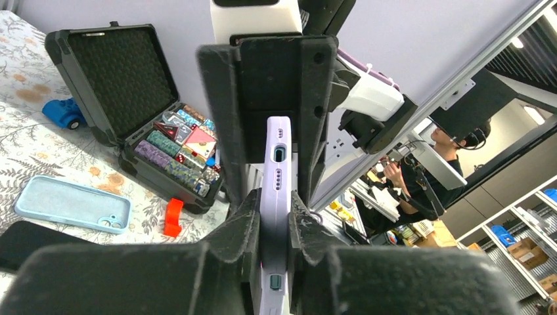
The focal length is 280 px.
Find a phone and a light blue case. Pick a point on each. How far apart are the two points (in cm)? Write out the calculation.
Phone: at (275, 201), depth ≈ 10.9 cm
Light blue case: at (54, 200), depth ≈ 43.9 cm
Offset in the image plane ≈ 35.5 cm
Depth offset = 43.9 - 10.9 = 33.0 cm
Total distance = √(offset in the image plane² + depth offset²) = √(35.5² + 33.0²) = 48.5 cm
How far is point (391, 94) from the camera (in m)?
0.448
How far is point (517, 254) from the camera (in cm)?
331.3
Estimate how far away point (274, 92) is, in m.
0.195
